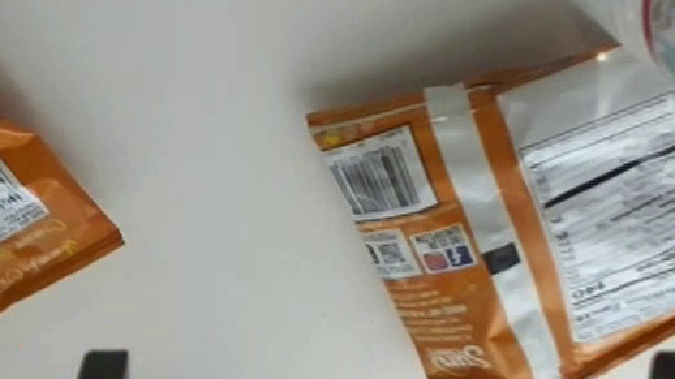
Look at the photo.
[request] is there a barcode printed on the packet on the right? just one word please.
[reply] yes
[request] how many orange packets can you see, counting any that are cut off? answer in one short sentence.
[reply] there are two orange packets.
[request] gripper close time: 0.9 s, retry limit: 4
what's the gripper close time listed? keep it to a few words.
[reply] 0.9 s
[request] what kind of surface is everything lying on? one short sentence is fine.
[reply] it's all lying on a plain, pale surface.
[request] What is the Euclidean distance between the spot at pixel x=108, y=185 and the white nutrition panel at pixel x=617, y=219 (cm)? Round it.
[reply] 19
